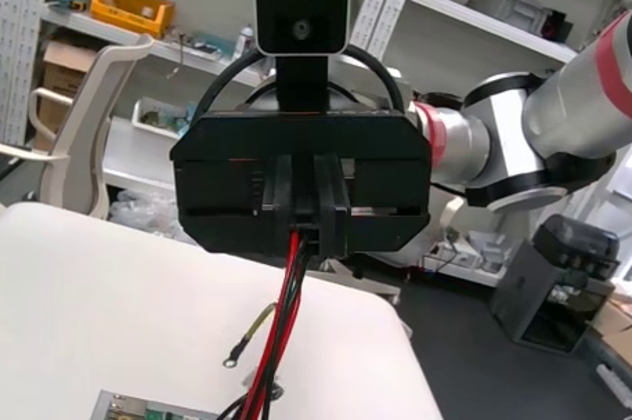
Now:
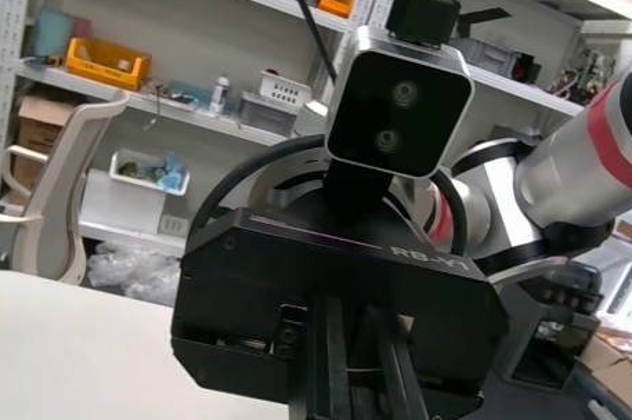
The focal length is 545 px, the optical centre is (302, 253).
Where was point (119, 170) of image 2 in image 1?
[141, 118]
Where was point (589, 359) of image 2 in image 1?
[601, 324]
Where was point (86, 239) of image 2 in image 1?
[109, 186]
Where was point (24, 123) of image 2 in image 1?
[48, 68]
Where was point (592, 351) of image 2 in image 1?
[604, 316]
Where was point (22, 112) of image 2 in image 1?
[47, 57]
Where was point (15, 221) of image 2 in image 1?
[42, 159]
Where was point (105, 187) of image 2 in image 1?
[128, 135]
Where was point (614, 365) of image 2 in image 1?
[625, 331]
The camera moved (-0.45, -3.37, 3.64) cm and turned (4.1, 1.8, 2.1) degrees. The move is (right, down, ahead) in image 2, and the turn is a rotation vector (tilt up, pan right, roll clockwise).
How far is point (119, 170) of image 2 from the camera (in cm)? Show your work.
Same point in image 1: (141, 118)
Lens distortion: small
Corrected for the turn = (141, 118) rotated by (-4.1, -1.8, -2.1) degrees = (121, 164)
Disparity in y = 164 - 170 = -6 px, too small to triangulate
Depth ~ 274.4 cm
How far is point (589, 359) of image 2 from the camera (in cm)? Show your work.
Same point in image 1: (601, 324)
Lens distortion: small
Corrected for the turn = (601, 324) rotated by (-4.1, -1.8, -2.1) degrees = (585, 352)
Disparity in y = 352 - 359 = -7 px, too small to triangulate
Depth ~ 301.0 cm
